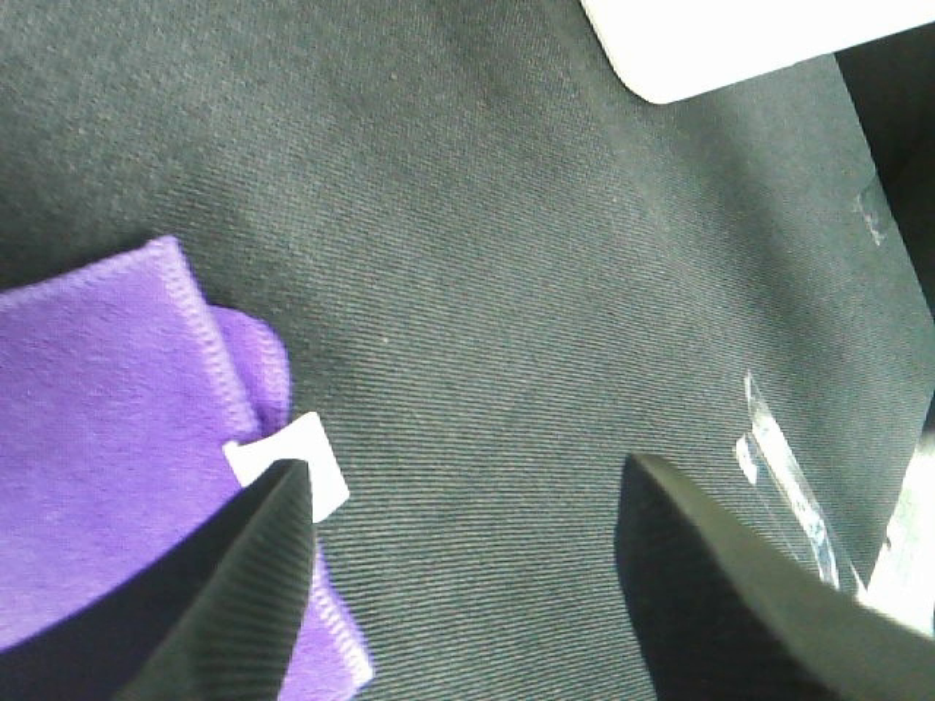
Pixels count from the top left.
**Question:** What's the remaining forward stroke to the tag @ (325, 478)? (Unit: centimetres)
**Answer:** About 8.2 centimetres, forward only.

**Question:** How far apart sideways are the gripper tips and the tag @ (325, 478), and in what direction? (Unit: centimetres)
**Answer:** My estimate is 4.0 centimetres to the left.

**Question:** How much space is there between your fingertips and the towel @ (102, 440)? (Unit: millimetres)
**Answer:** 102 millimetres, roughly.

